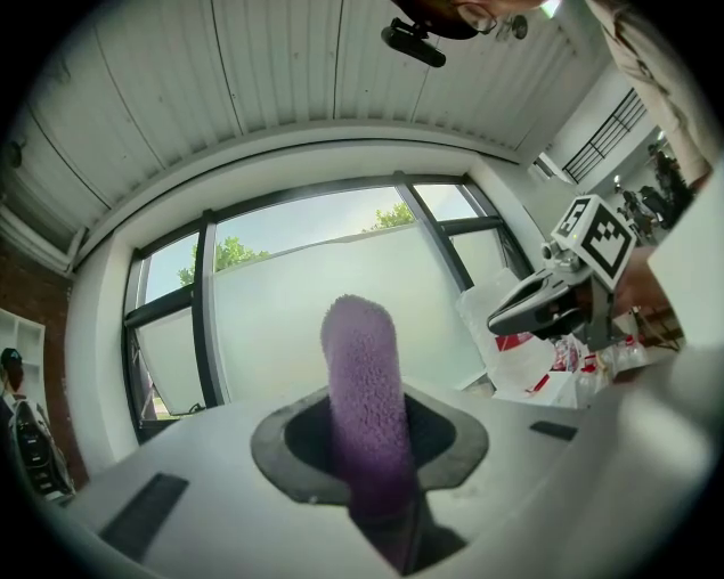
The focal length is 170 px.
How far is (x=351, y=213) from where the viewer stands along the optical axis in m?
1.280

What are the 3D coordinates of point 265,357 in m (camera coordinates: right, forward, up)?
(-0.556, 0.875, -0.389)

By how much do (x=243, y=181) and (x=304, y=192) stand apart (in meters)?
0.484

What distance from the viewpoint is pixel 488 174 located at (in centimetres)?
135.1

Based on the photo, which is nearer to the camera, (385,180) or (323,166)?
(323,166)

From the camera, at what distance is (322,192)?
1288mm

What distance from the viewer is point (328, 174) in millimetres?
1245

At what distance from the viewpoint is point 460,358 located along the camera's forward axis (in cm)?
99.2

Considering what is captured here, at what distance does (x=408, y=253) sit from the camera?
120.2cm

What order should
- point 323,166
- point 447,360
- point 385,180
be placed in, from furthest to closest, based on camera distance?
point 385,180 > point 323,166 > point 447,360

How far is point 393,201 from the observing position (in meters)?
1.383

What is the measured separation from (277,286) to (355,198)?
0.935 metres

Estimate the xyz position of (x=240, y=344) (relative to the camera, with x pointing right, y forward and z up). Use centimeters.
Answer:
(-72.5, 87.5, -32.8)

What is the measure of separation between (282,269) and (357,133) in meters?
1.167

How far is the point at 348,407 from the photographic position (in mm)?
67

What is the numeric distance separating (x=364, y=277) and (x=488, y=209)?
1.575m

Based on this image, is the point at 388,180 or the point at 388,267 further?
the point at 388,180

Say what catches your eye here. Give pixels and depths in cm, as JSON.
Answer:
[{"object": "purple cloth", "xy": [359, 373], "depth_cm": 7.4}]
